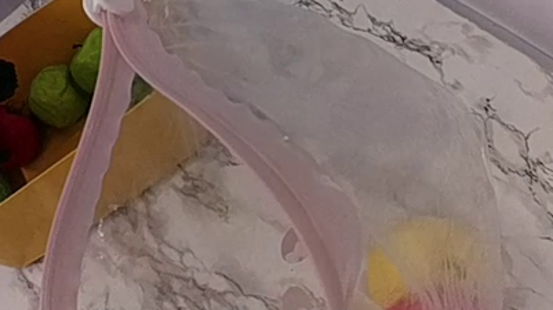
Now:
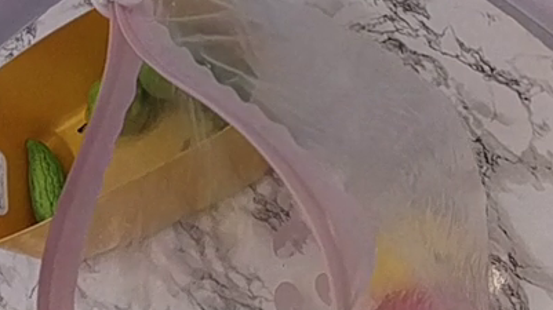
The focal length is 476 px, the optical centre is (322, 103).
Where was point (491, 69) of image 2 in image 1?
[402, 39]
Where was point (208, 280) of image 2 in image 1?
[144, 257]
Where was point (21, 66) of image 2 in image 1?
out of view
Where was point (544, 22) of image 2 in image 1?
out of view
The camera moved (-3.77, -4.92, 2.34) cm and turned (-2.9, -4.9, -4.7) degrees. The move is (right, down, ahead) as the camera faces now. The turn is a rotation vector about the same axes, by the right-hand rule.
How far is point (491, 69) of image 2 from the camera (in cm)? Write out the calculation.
Same point in image 1: (402, 39)
Lens distortion: too large to triangulate
Estimated depth ≈ 45.4 cm
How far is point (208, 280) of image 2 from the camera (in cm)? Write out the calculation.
Same point in image 1: (144, 257)
Lens distortion: too large to triangulate
Estimated depth ≈ 39.3 cm
